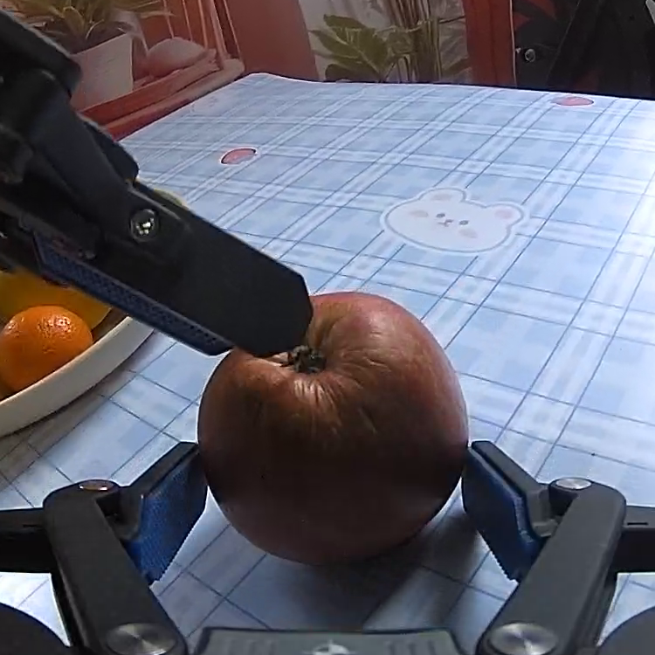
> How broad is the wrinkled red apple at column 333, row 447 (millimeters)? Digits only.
56
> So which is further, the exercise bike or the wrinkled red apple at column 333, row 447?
exercise bike
